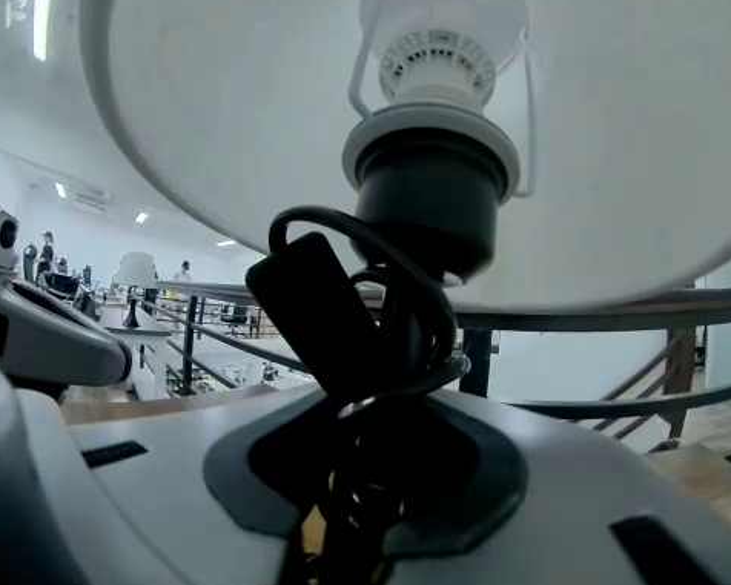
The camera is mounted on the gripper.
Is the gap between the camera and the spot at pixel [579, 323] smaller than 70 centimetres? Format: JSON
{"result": true}
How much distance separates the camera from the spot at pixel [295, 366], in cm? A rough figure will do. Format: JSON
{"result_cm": 73}
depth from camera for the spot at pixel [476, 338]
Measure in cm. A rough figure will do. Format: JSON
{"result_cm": 45}
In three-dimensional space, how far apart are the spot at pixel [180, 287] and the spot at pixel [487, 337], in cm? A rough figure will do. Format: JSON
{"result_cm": 168}
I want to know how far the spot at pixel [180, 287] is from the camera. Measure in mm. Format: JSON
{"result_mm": 1291}
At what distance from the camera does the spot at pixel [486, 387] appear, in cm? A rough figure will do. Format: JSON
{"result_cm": 44}
